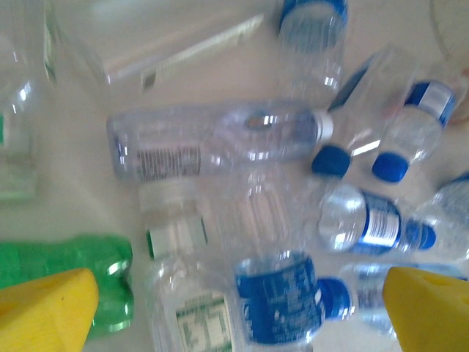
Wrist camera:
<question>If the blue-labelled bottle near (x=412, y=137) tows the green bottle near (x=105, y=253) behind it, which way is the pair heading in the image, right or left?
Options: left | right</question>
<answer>right</answer>
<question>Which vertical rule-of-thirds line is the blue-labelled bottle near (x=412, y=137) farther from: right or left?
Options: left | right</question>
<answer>left</answer>
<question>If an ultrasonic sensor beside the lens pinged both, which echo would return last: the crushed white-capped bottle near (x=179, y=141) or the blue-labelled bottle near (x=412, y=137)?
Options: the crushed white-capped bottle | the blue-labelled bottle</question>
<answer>the blue-labelled bottle</answer>
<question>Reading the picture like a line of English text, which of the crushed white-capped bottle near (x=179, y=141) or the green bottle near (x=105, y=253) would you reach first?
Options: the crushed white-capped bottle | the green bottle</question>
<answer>the green bottle</answer>
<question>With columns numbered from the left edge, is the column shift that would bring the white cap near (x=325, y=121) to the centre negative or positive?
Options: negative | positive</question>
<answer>negative</answer>
